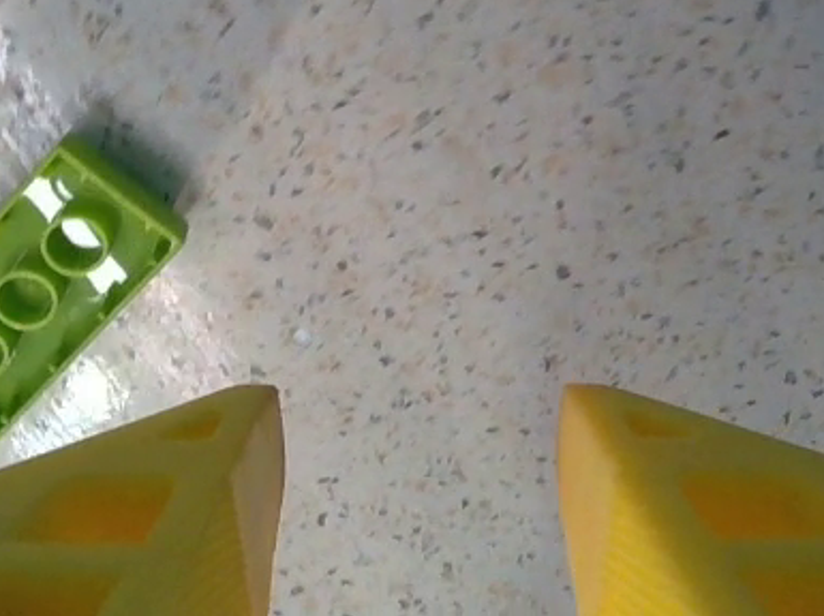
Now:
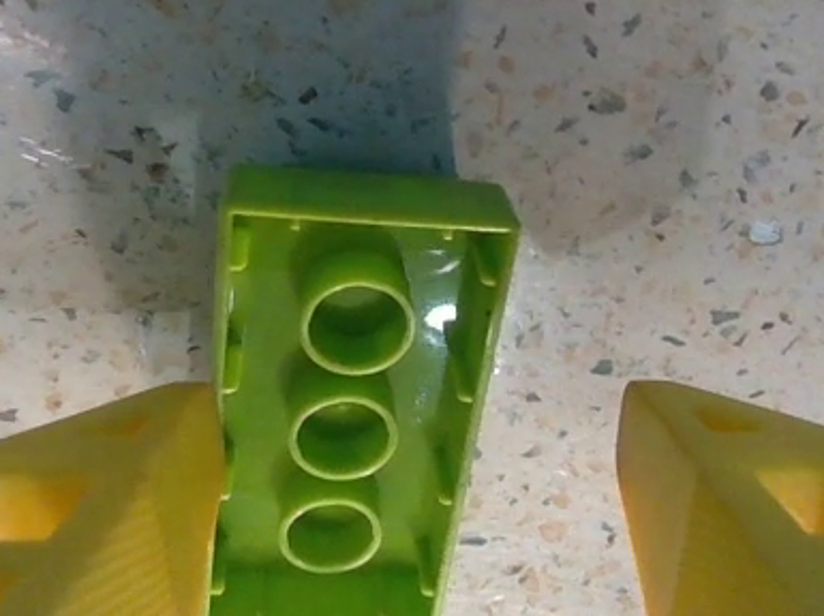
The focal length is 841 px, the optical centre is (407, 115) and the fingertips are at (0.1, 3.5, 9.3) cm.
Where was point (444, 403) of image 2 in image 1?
[86, 317]
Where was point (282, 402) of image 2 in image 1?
[3, 265]
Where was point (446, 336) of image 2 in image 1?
[111, 281]
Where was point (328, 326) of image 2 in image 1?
[59, 238]
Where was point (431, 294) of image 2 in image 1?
[120, 255]
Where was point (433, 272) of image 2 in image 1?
[129, 243]
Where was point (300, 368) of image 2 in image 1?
[29, 252]
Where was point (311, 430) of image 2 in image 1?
[9, 289]
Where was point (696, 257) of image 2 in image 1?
[261, 329]
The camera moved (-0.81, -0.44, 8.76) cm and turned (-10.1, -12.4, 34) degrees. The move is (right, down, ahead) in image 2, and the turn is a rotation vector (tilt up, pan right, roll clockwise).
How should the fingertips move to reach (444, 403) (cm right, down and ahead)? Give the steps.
In image 1: (86, 317)
Lens distortion: small
Corrected for the turn = (86, 317) rotated by (10.1, 12.4, -34) degrees = (391, 250)
Shift in y = 250 − 403 = -153 px
Pixels from centre = 250 − 115 = 135 px
Depth = (focal length × move down − pixels from centre × move ahead) ÷ shift = (841 × (-0.44) − 135 × 8.76) ÷ (-153) = (-370.04 − 1182.6) ÷ (-153) = -1552.64 ÷ (-153) = 10.1 cm
Right of the camera = (x − centre x) × depth ÷ focal length = (444 − 407) × 10.1 ÷ 841 = 0.4 cm
Down from the camera = (y − centre y) × depth ÷ focal length = (403 − 115) × 10.1 ÷ 841 = 3.5 cm
From the fingertips = (right, down, depth) − fingertips = (0.4, 3.5, 10.1) − (0.1, 3.5, 9.3) = (0.3, 0.0, 0.8) cm
Would closing now pinch that exact spot? maybe
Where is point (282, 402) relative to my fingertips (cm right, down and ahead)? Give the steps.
In image 1: (3, 265)
Lens distortion: small
Corrected for the turn = (3, 265) rotated by (10.1, 12.4, -34) degrees = (304, 249)
Shift in y = 249 − 402 = -153 px
Pixels from centre = 249 − 115 = 134 px
Depth = (focal length × move down − pixels from centre × move ahead) ÷ shift = (841 × (-0.44) − 134 × 8.76) ÷ (-153) = (-370.04 − 1173.84) ÷ (-153) = -1543.88 ÷ (-153) = 10.1 cm
Right of the camera = (x − centre x) × depth ÷ focal length = (282 − 407) × 10.1 ÷ 841 = -1.5 cm
Down from the camera = (y − centre y) × depth ÷ focal length = (402 − 115) × 10.1 ÷ 841 = 3.4 cm
From the fingertips = (right, down, depth) − fingertips = (-1.5, 3.4, 10.1) − (0.1, 3.5, 9.3) = (-1.6, -0.1, 0.8) cm
Would closing now pinch that exact spot? maybe
